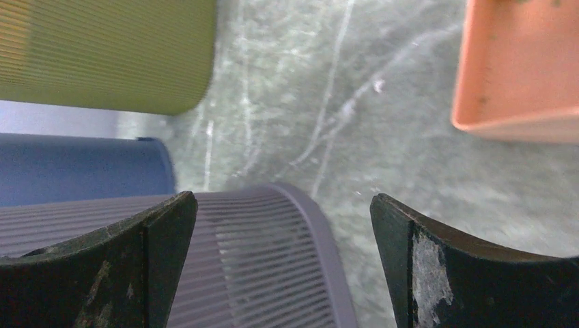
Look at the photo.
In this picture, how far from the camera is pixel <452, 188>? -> About 18.9 centimetres.
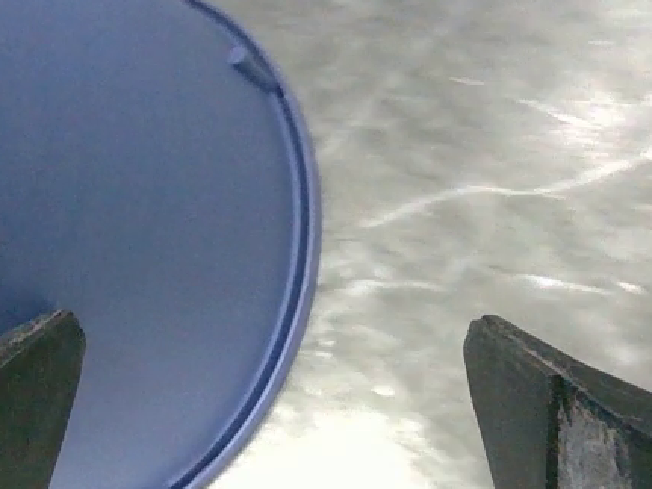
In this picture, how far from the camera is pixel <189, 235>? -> About 19.0 centimetres.
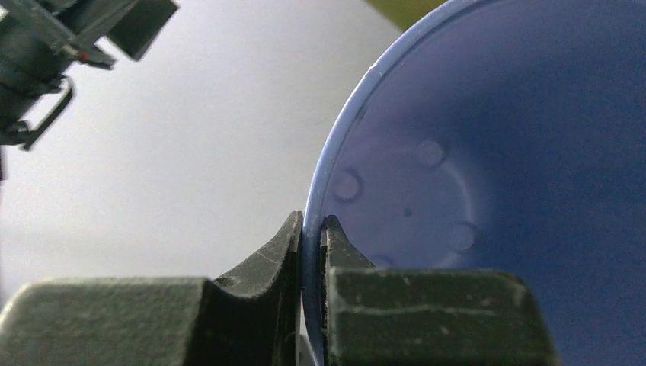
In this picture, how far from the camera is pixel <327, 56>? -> About 71.3 centimetres.
